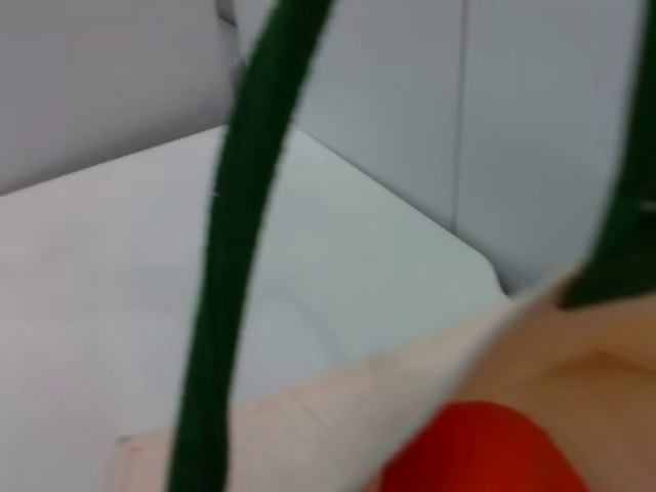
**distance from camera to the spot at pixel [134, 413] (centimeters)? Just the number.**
41.0

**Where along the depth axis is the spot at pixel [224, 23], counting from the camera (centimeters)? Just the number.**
78.5

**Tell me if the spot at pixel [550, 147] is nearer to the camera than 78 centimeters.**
yes

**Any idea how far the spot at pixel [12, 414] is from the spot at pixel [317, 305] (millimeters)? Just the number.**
221

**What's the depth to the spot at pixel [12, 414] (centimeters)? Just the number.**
41.8

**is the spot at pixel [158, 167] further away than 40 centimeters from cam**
yes

